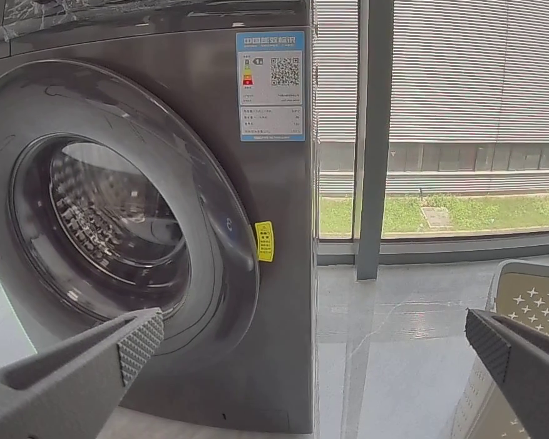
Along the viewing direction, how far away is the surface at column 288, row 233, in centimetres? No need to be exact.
approximately 37 centimetres
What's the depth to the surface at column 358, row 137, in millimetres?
approximately 882 millimetres
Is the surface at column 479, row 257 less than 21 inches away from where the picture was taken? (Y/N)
N
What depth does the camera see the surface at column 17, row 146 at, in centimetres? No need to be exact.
approximately 38 centimetres
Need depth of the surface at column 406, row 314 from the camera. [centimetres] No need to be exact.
approximately 88 centimetres
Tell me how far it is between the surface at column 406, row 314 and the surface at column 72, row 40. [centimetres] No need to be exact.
approximately 95 centimetres
